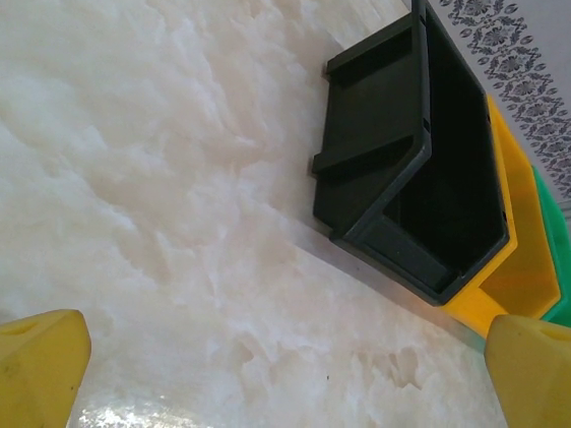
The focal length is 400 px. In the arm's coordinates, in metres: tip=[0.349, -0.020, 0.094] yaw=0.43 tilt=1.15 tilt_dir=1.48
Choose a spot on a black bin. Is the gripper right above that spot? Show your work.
Black bin: pixel (372, 134)
Where the gripper would land: (119, 349)
Gap right in the image ≈ 0.102 m
Gap up in the image ≈ 0.117 m
Image right, in the arm's axes = (cos(yaw), sin(yaw)) = (cos(0.43), sin(0.43)) = (0.909, 0.417)
Image up, in the arm's axes = (-sin(yaw), cos(yaw)) = (-0.417, 0.909)
Move = gap right * image right + gap up * image up = 0.102 * (0.909, 0.417) + 0.117 * (-0.417, 0.909) = (0.044, 0.149) m
New position = tip + move = (0.349, -0.020) + (0.044, 0.149) = (0.393, 0.129) m
Length of the move = sqrt(0.044^2 + 0.149^2) = 0.155 m
Lined up (within 0.02 m)? 0.155 >= 0.02, so no
